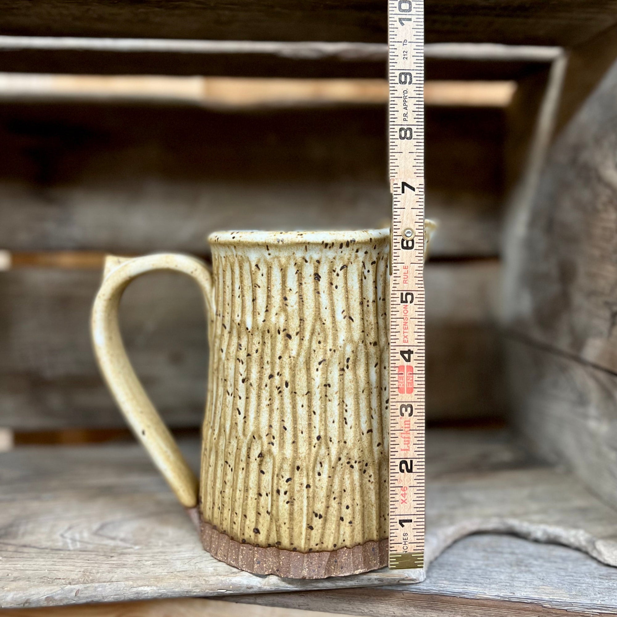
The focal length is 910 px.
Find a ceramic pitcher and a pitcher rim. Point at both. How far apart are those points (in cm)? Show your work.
Ceramic pitcher: at (277, 397), depth ≈ 41.6 cm
Pitcher rim: at (296, 237), depth ≈ 40.4 cm
Offset in the image plane ≈ 7.3 cm
Depth offset = 41.6 − 40.4 = 1.2 cm
Straight-line distance = √(offset in the image plane² + depth offset²) = √(7.3² + 1.2²) = 7.4 cm
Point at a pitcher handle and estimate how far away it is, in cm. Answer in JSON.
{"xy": [126, 373], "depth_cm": 46.2}
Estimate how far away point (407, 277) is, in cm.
40.7
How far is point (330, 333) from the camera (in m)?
0.413
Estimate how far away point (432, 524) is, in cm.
47.3
